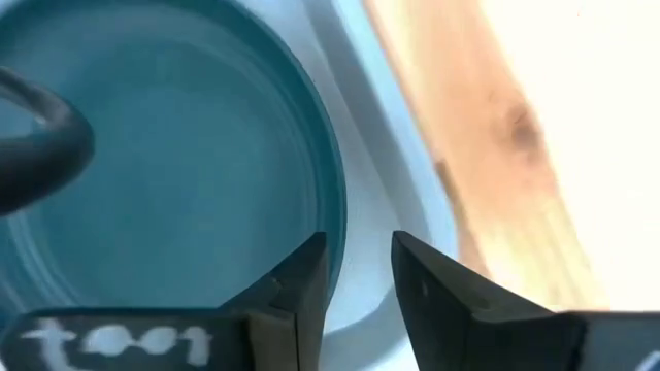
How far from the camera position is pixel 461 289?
0.067 m

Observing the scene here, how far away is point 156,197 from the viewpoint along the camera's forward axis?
16.6 centimetres

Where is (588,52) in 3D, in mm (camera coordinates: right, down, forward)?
(107, -57, 138)

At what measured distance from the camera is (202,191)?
16.3cm

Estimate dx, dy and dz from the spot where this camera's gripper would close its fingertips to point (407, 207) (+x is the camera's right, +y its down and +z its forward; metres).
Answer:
(0.024, -0.011, 0.040)

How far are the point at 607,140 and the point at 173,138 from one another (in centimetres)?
19.6

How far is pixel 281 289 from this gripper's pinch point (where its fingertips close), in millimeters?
47

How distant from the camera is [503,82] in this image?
0.474ft

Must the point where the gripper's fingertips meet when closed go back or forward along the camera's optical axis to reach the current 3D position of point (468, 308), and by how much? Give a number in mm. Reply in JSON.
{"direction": "back", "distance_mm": 49}

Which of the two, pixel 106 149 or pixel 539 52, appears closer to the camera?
pixel 539 52

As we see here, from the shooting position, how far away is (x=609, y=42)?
5.39 inches

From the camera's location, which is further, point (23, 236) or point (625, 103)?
point (23, 236)

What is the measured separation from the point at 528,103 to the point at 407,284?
106mm

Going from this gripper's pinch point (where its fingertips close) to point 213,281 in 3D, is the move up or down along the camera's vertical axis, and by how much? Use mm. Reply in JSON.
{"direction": "down", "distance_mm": 27}

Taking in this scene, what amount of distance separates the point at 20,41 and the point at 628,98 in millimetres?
277

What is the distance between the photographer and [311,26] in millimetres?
151

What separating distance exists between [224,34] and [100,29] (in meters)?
0.062

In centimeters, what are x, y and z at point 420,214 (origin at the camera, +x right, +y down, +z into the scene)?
(3.9, 1.1, 14.7)

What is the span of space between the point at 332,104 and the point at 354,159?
0.027 metres

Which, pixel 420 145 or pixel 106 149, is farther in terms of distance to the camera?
pixel 106 149

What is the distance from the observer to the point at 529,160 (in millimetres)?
147

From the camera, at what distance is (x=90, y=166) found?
0.167m

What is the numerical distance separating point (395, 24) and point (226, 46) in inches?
3.08

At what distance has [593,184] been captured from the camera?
0.471 feet

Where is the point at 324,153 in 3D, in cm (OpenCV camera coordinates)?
(-0.4, -1.7, 15.5)
